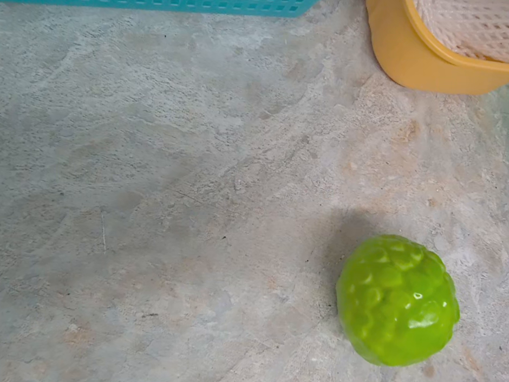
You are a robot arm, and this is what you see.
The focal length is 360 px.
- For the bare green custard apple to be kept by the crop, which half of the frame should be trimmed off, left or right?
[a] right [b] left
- [b]
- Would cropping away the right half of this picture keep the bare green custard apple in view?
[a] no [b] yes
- [a]
